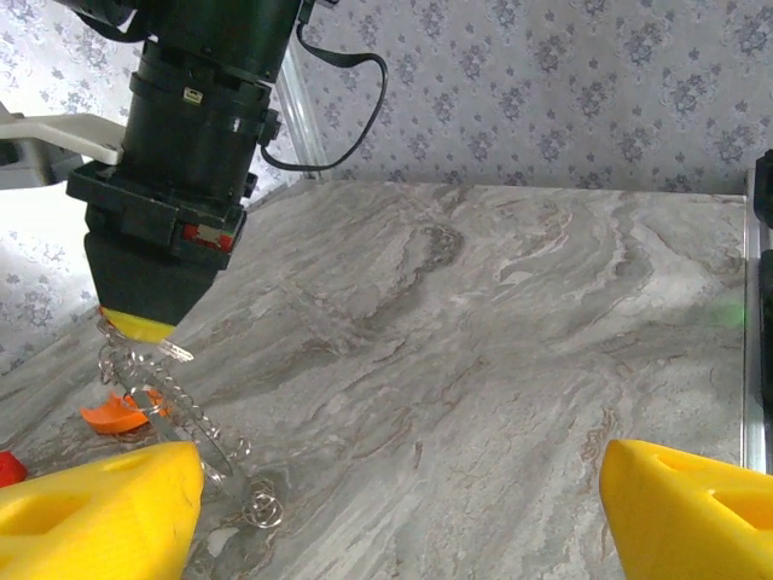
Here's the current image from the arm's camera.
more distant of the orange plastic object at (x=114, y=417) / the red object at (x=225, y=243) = the orange plastic object
